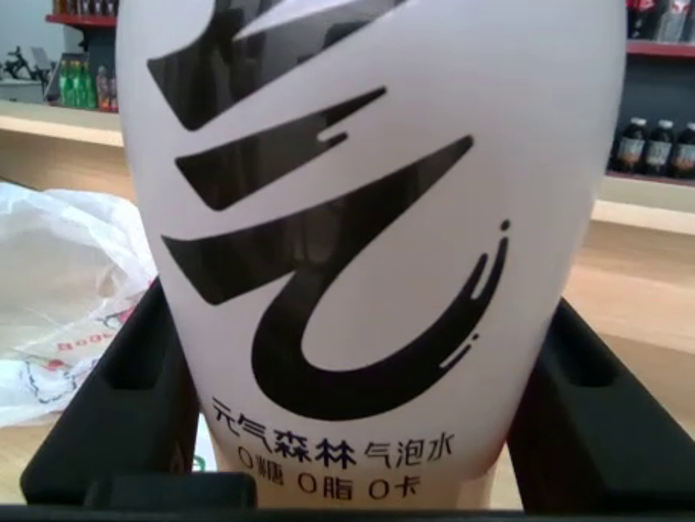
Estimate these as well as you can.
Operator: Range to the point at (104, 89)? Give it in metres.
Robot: 2.21 m
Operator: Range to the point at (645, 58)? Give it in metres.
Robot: 1.78 m
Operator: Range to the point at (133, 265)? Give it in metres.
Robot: 0.56 m
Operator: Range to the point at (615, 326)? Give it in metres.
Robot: 0.59 m
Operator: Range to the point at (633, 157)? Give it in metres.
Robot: 1.71 m
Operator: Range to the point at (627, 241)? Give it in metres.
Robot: 0.55 m
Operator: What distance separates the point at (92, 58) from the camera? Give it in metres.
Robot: 2.26 m
